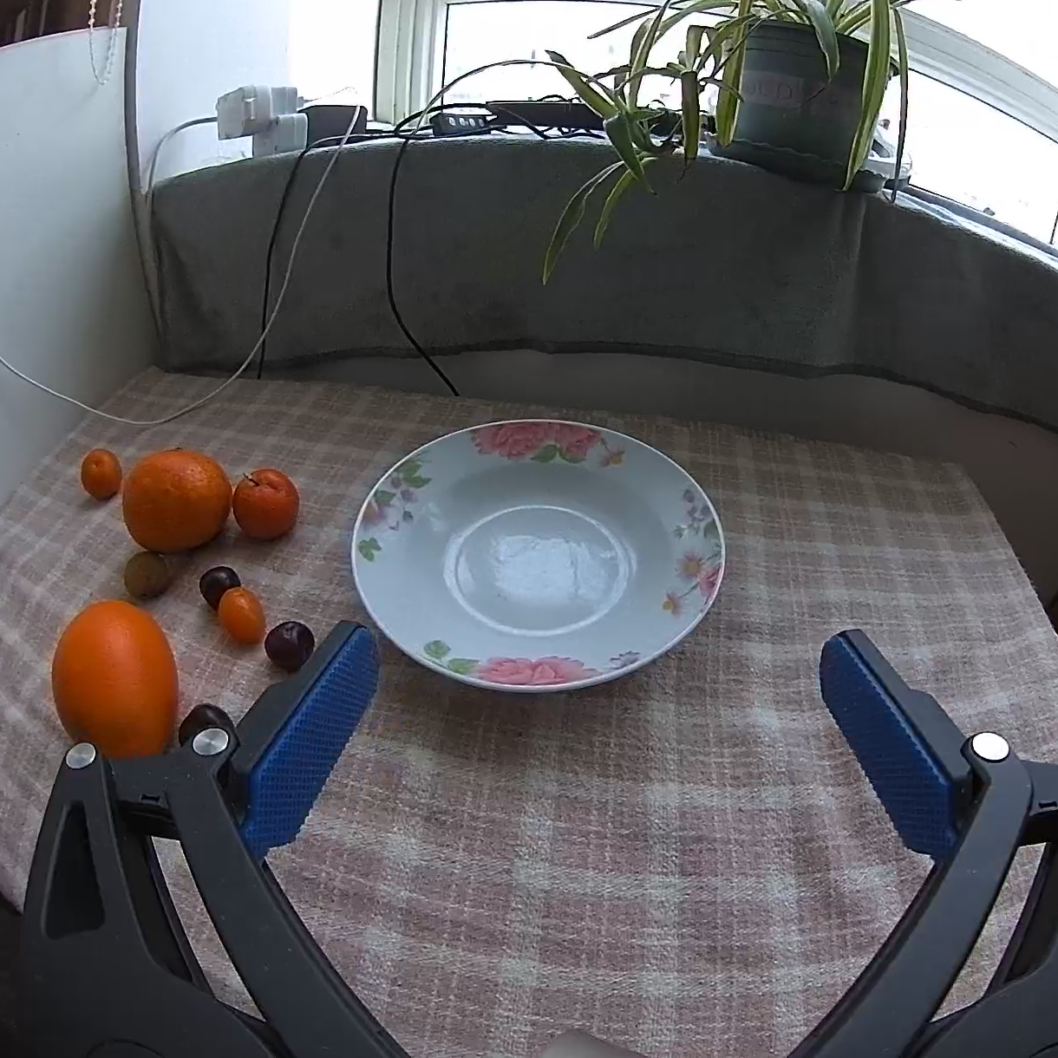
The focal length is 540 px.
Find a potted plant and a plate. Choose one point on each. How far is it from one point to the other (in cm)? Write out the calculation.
Potted plant: pixel (801, 88), depth ≈ 27.6 cm
Plate: pixel (385, 530), depth ≈ 24.8 cm
Difference in the image plane ≈ 38.4 cm
Depth difference = 27.6 − 24.8 = 2.8 cm
Total distance = √(difference in the image plane² + depth difference²) = √(38.4² + 2.8²) = 38.5 cm
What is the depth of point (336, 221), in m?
0.357
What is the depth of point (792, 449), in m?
0.383
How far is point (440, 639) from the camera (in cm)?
20.8
